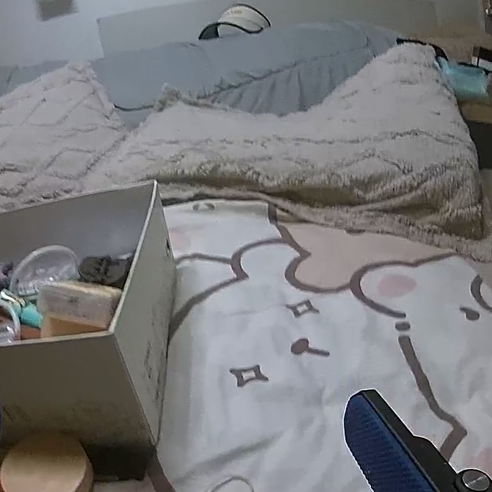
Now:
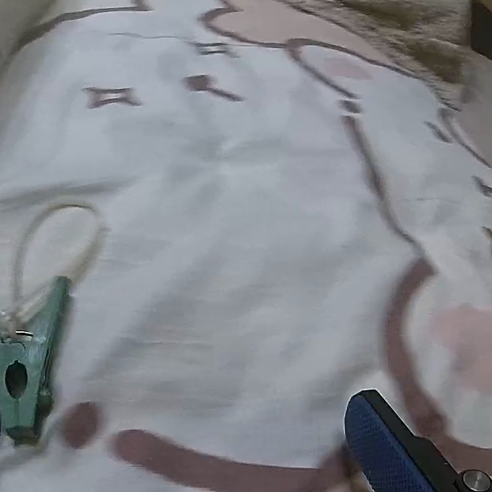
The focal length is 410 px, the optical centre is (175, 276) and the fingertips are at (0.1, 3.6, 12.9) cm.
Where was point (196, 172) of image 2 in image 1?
[311, 420]
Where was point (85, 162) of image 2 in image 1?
[248, 429]
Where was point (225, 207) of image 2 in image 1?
[332, 437]
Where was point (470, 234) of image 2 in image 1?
out of view
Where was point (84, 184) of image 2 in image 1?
[252, 444]
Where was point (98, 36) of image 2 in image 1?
[223, 319]
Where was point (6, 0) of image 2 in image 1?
[158, 308]
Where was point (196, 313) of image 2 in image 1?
out of view
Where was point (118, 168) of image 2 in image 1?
[268, 429]
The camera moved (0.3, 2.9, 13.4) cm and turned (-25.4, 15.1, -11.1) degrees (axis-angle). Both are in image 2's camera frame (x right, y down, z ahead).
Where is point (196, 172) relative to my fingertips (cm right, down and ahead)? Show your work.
Match in image 1: (311, 420)
Lens distortion: too large to triangulate
Depth by eye ≈ 17.5 cm
Right of the camera = (x - centre x) · depth / focal length = (196 - 175) · 17.5 / 410 = 0.9 cm
Down from the camera = (y - centre y) · depth / focal length = (172 - 276) · 17.5 / 410 = -4.4 cm
Offset = (right, down, depth) - fingertips = (0.9, -4.4, 17.5) - (0.1, 3.6, 12.9) = (0.8, -8.0, 4.6) cm
Between the fingers? no
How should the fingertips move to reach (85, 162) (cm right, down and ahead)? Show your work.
Match in image 1: (248, 429)
Lens distortion: too large to triangulate
Depth by eye ≈ 16.9 cm
Right of the camera ≈ -3.9 cm
Down from the camera ≈ -4.9 cm
Offset = (right, down, depth) - fingertips = (-3.9, -4.9, 16.9) - (0.1, 3.6, 12.9) = (-4.0, -8.5, 4.0) cm
Between the fingers? no
